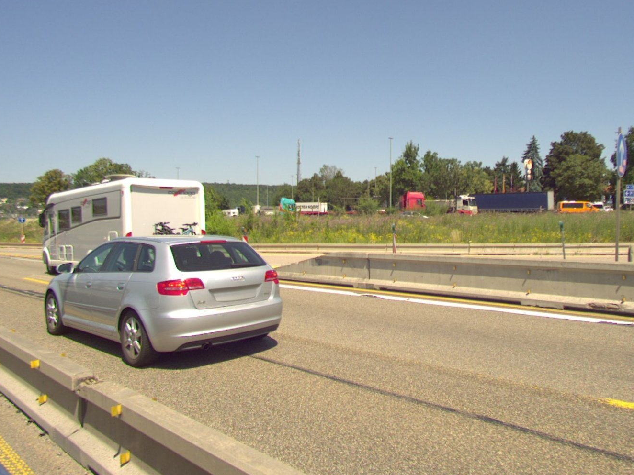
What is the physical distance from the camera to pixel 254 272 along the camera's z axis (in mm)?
5375

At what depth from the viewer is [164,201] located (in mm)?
12618

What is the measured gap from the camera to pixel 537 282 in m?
7.92

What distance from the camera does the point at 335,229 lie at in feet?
98.0

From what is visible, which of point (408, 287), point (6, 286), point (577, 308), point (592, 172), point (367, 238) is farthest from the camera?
point (592, 172)

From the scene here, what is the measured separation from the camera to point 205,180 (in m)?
13.4

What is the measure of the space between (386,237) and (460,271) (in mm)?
17757

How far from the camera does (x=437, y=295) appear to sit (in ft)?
31.3

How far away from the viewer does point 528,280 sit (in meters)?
8.03

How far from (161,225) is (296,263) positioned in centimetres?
828

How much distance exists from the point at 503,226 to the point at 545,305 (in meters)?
19.9

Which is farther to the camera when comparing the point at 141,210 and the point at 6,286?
the point at 6,286

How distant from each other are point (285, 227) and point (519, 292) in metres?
25.0

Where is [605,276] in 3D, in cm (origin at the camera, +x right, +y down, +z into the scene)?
(453, 61, 715)

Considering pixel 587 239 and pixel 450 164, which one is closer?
pixel 587 239

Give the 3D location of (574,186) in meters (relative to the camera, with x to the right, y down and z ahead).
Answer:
(39.38, -7.61, 69.69)

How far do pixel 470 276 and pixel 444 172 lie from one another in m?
64.3

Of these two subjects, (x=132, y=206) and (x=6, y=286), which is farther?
(x=6, y=286)

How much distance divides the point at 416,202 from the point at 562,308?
5520cm

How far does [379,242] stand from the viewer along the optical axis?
1013 inches

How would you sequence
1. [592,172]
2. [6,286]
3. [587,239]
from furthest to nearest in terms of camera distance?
[592,172], [587,239], [6,286]

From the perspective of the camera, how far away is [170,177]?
12.7m

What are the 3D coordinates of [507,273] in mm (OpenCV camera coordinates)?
(3427, 627, 8329)
